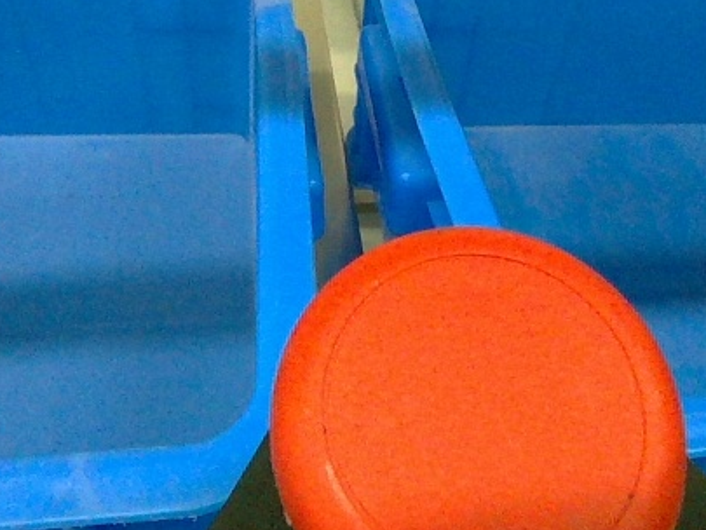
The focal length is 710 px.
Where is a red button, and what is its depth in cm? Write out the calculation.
Position in the image: (478, 440)
Endpoints: (274, 417), (680, 417)
Span in pixels = 680 - 274 = 406 px
True span ≈ 3.6 cm
Depth = focal length · true span / span in pixels = 710 · 3.6 / 406 = 6.3 cm
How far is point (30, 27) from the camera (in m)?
0.386
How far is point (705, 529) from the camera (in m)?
0.067
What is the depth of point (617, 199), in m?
0.470
